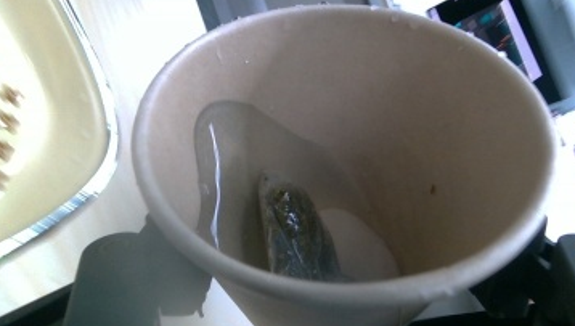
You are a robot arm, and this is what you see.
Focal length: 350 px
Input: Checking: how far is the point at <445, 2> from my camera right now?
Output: 143.4 cm
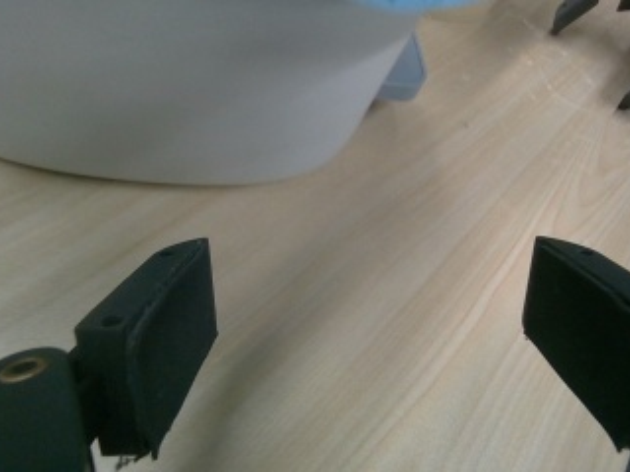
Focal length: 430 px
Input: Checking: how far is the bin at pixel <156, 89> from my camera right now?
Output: 12.7 cm
